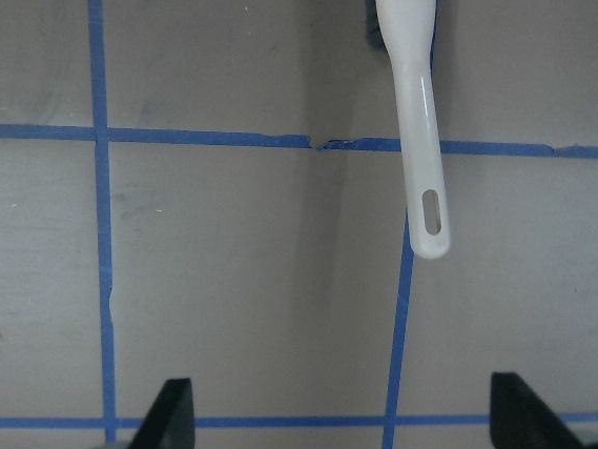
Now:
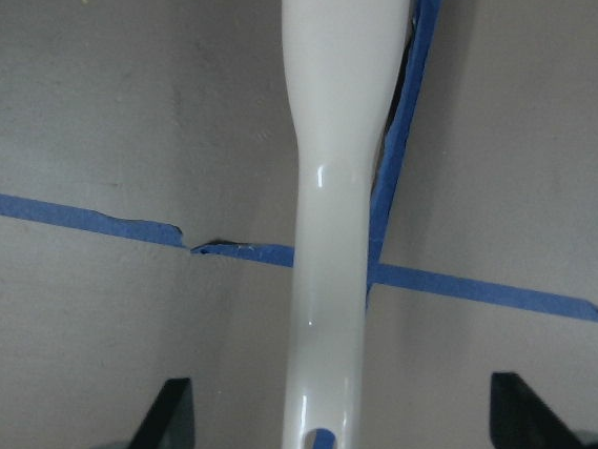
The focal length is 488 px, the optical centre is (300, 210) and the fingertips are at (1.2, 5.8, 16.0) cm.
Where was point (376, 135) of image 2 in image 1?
[428, 47]
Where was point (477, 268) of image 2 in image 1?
[482, 134]
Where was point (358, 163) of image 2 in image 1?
[423, 61]
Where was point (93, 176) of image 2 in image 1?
[255, 112]
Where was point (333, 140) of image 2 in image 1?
[410, 52]
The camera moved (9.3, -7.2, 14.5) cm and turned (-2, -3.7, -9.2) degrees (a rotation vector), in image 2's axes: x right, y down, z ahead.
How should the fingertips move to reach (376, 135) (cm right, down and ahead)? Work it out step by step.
Same point in image 1: (428, 47)
Lens distortion: small
Without the rotation = (428, 47) rotated by (2, 3.7, 9.2) degrees = (491, 50)
Shift in x = 491 − 376 = 115 px
Pixels from centre = 491 − 300 = 191 px
Depth = (focal length × move right − pixels from centre × move ahead) / shift = (488 × 9.3 − 191 × 14.5) / 115 = (4538.4 − 2769.5) / 115 = 1768.9 / 115 = 15.4 cm
Right of the camera = (x − centre x) × depth / focal length = (376 − 300) × 15.4 / 488 = 2.4 cm
Down from the camera = (y − centre y) × depth / focal length = (135 − 210) × 15.4 / 488 = -2.4 cm
Offset = (right, down, depth) − fingertips = (2.4, -2.4, 15.4) − (1.2, 5.8, 16.0) = (1.2, -8.2, -0.6) cm
If I closed now, would that point be between the fingertips? no
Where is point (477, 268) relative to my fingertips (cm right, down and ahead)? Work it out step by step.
Same point in image 1: (482, 134)
Lens distortion: small
Without the rotation = (482, 134) rotated by (2, 3.7, 9.2) degrees = (531, 148)
Shift in y = 148 − 268 = -120 px
Pixels from centre = 148 − 210 = -62 px
Depth = (focal length × move down − pixels from centre × move ahead) / shift = (488 × (-7.2) − (-62) × 14.5) / (-120) = (-3513.6 − (-899)) / (-120) = -2614.6 / (-120) = 21.8 cm
Right of the camera = (x − centre x) × depth / focal length = (477 − 300) × 21.8 / 488 = 7.9 cm
Down from the camera = (y − centre y) × depth / focal length = (268 − 210) × 21.8 / 488 = 2.6 cm
Offset = (right, down, depth) − fingertips = (7.9, 2.6, 21.8) − (1.2, 5.8, 16.0) = (6.7, -3.2, 5.8) cm
If I closed now, would that point be between the fingertips? no
